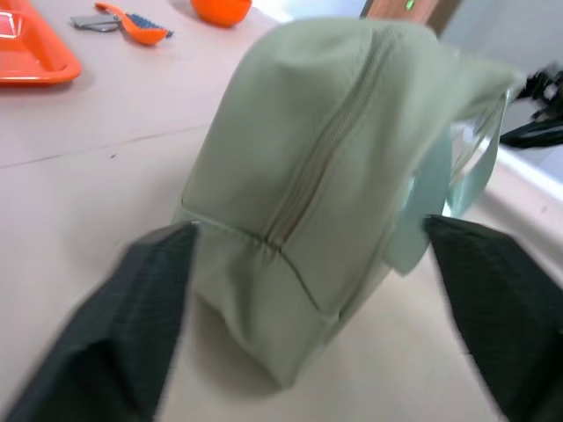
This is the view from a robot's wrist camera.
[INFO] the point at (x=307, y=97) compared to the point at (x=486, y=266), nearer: point at (x=486, y=266)
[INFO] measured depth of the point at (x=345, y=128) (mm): 109
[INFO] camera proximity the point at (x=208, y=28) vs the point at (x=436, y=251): point at (x=436, y=251)
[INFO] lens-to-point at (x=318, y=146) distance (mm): 112
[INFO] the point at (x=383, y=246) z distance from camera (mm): 110
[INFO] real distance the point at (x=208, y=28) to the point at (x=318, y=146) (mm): 525
